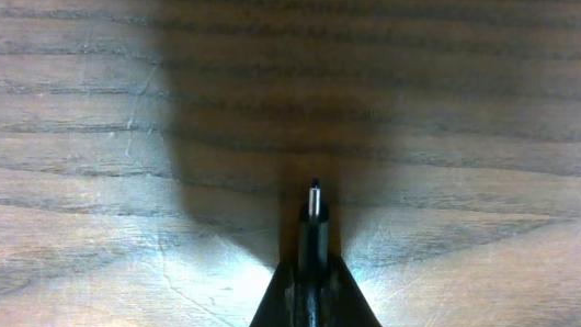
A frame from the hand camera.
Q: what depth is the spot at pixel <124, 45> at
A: 0.070 meters
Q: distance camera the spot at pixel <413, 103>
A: 0.075 meters
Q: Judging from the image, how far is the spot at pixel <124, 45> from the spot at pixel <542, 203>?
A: 0.102 meters
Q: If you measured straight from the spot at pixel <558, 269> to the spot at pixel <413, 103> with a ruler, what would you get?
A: 0.068 meters
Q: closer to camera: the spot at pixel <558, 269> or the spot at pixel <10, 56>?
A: the spot at pixel <10, 56>
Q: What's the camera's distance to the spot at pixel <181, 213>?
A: 0.088 meters
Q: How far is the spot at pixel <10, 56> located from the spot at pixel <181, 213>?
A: 0.047 meters
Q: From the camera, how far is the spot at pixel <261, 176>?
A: 0.083 meters
